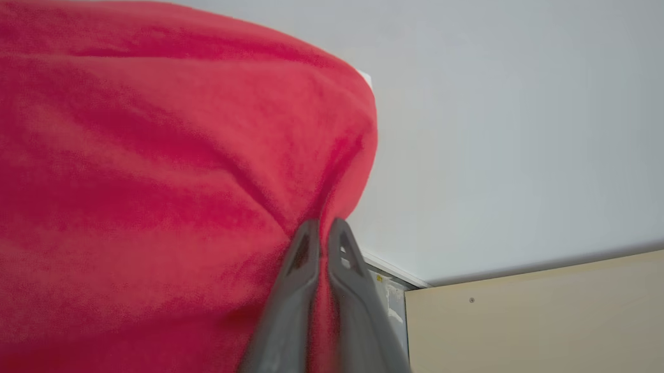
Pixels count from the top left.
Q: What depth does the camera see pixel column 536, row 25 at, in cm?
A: 30.6 centimeters
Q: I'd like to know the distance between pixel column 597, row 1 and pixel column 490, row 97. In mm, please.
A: 115 millimeters
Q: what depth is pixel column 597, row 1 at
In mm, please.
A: 277 millimeters
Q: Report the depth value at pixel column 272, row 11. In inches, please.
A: 12.5 inches
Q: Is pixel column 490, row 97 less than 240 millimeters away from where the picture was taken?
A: No
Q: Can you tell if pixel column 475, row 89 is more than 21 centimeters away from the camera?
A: Yes
